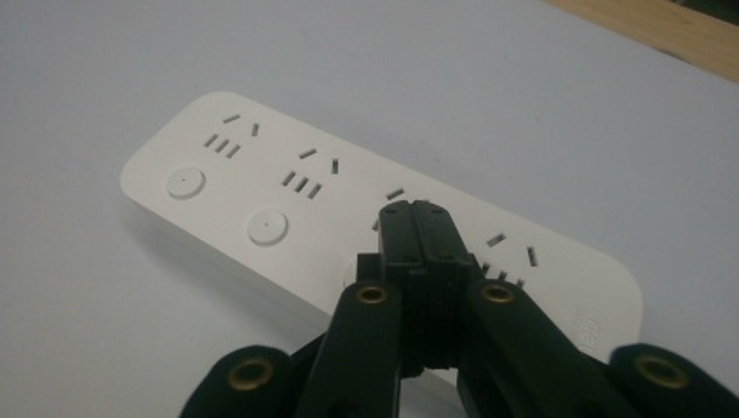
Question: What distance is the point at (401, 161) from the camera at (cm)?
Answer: ~19.7 cm

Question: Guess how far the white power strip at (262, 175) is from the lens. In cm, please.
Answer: ~15.5 cm

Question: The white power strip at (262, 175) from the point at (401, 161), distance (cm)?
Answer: ~7.4 cm

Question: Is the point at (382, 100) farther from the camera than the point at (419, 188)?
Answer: yes

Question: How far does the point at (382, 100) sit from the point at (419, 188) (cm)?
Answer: ~8.9 cm

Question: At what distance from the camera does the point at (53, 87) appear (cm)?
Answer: ~22.9 cm

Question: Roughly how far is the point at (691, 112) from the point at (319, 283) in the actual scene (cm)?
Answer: ~23.0 cm

